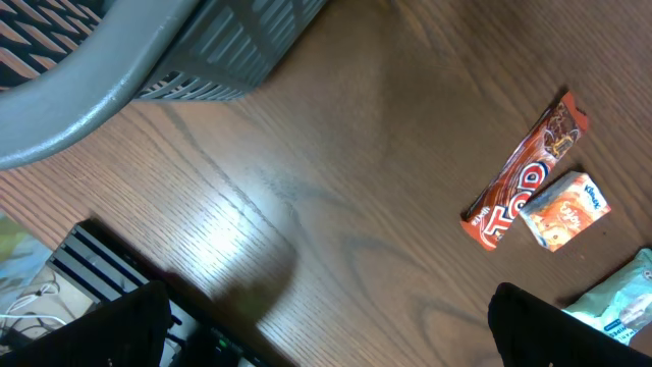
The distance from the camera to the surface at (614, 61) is thirty-five centimetres.
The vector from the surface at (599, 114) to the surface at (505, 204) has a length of fifteen centimetres.
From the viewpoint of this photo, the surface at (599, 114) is thirty-six centimetres away.
